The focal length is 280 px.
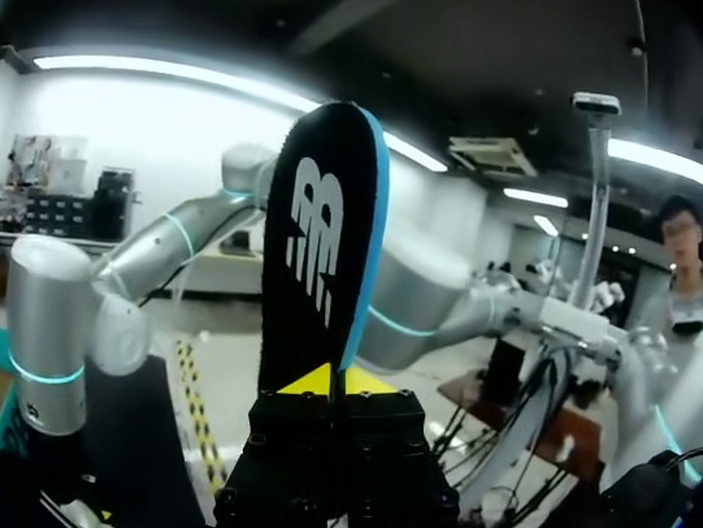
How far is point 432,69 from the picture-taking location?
258.0cm

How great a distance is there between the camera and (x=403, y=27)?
1978 mm

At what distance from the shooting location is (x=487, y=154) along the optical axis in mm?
3106

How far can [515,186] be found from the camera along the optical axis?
424.5cm

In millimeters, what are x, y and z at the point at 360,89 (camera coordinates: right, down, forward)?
(139, -2261, 3042)

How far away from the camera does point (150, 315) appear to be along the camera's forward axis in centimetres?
221.2

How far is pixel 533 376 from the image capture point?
1.560 feet

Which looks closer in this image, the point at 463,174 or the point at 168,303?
the point at 168,303

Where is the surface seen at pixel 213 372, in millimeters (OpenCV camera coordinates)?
(-1058, 848, 1817)

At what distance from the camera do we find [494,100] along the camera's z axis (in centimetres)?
271.6

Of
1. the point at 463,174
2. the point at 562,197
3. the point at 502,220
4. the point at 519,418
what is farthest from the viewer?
the point at 502,220

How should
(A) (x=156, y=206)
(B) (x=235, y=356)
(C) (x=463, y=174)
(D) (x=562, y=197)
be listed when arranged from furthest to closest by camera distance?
1. (C) (x=463, y=174)
2. (D) (x=562, y=197)
3. (A) (x=156, y=206)
4. (B) (x=235, y=356)

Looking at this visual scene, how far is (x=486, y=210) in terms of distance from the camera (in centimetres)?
532.7

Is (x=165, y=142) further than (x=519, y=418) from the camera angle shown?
Yes

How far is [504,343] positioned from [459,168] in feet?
14.389

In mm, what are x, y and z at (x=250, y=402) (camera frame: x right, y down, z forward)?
(-692, 964, 1639)

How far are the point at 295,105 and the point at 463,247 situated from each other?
12.613 ft

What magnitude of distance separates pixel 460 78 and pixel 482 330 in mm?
3331

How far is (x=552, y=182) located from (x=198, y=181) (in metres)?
4.894

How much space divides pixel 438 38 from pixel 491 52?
1.863 feet

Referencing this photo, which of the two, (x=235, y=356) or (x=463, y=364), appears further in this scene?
(x=463, y=364)

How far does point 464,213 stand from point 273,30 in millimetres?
4269

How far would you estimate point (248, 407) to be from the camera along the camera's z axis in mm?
1585
